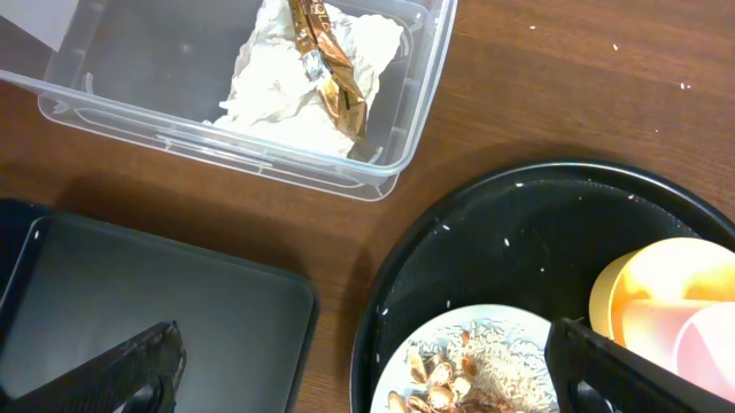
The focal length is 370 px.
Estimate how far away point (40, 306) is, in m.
0.305
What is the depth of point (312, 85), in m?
0.310
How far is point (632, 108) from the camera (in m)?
0.342
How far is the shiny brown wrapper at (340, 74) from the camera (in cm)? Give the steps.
Actual span ≈ 2.9 cm
Edges: (320, 84), (353, 69)
Apparent span = √((353 - 320)² + (84 - 69)²) = 36 px
Distance from the camera = focal length × actual span / apparent span = 370 × 2.9 / 36 = 29.8 cm
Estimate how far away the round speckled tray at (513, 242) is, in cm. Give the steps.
Actual span ≈ 28.7 cm
Edges: (361, 321), (676, 186)
Apparent span = √((676 - 361)² + (321 - 186)²) = 343 px
Distance from the camera = focal length × actual span / apparent span = 370 × 28.7 / 343 = 31.0 cm
